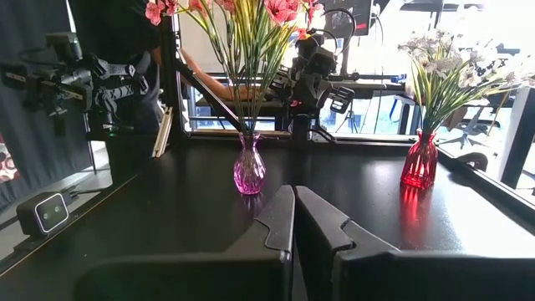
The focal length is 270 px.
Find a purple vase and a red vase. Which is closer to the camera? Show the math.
Purple vase: at (249, 168), depth ≈ 49.0 cm
Red vase: at (419, 172), depth ≈ 54.5 cm
Depths: 49.0 < 54.5
Answer: purple vase
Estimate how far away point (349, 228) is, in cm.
6.9
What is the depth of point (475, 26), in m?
0.465
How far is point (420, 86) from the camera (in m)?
0.479
